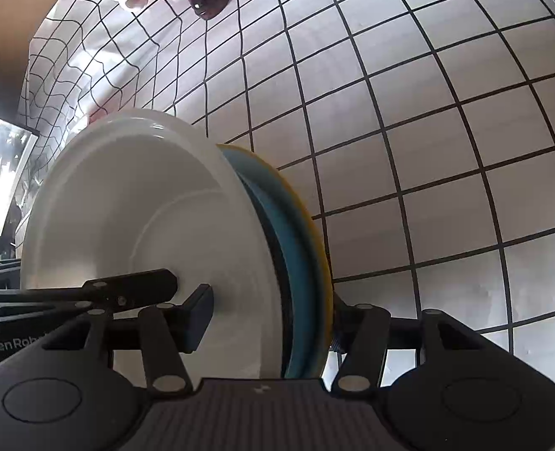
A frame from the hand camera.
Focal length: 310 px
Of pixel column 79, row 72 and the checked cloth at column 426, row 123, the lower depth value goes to the checked cloth at column 426, row 123.
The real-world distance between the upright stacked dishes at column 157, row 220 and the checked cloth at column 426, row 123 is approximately fifteen centimetres.
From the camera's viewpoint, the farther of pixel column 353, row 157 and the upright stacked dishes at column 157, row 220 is pixel column 353, row 157.
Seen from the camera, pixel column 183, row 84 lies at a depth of thirty centimetres.
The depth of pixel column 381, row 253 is sixteen centimetres.
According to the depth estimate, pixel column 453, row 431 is four centimetres from the camera.
